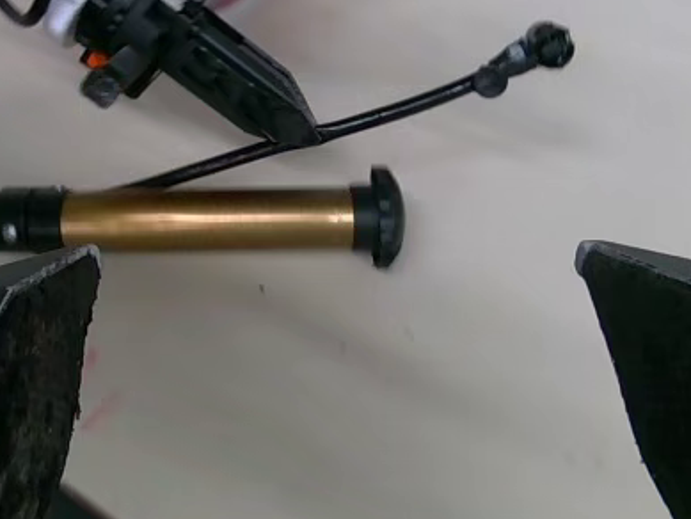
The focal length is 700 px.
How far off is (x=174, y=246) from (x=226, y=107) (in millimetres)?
68

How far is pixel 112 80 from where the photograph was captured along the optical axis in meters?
0.255

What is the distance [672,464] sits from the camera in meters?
0.086

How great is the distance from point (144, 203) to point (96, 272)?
0.650ft

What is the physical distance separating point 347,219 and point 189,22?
4.11 inches

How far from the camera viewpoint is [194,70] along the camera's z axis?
0.840ft

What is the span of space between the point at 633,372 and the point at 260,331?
20.1cm

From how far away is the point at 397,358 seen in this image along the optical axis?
0.911ft

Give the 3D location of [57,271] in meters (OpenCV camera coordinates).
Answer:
(-0.036, 0.001, 0.083)

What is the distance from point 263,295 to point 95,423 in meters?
0.085

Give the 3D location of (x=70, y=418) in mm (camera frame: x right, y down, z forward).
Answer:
(-35, 20, 86)

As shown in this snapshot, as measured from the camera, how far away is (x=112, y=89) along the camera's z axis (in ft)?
0.846

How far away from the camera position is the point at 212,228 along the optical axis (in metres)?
0.293

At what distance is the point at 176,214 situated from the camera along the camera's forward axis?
292 millimetres

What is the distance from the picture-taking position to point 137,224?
0.289 m

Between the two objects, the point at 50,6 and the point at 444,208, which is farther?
the point at 444,208

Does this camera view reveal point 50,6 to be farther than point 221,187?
No

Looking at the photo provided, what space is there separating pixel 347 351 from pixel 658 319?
0.197 metres

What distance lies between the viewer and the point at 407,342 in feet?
0.929

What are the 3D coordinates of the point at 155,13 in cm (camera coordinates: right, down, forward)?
(-7.0, -9.1, 24.2)
